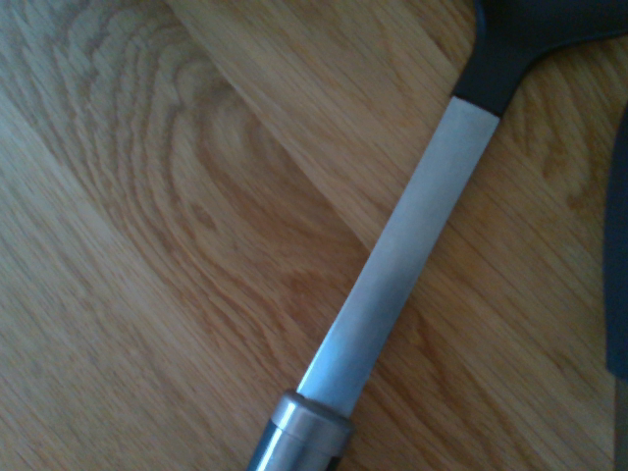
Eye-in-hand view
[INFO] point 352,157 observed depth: 6.5 inches
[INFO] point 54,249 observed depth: 6.6 inches
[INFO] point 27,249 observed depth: 6.6 inches
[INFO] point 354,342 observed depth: 6.1 inches
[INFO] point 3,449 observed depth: 6.7 inches
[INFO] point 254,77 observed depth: 6.5 inches
